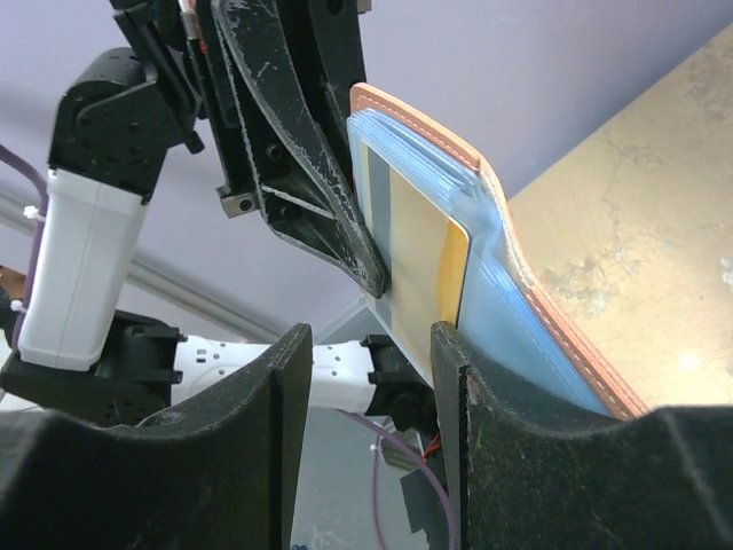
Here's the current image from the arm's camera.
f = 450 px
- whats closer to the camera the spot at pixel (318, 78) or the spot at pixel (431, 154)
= spot at pixel (431, 154)
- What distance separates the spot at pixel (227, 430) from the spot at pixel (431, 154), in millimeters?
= 89
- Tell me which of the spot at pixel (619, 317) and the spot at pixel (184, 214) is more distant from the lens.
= spot at pixel (184, 214)
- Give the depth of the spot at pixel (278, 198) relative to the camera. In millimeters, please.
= 211
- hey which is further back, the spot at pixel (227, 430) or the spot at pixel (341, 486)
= spot at pixel (341, 486)
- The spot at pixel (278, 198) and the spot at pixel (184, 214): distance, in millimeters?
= 500
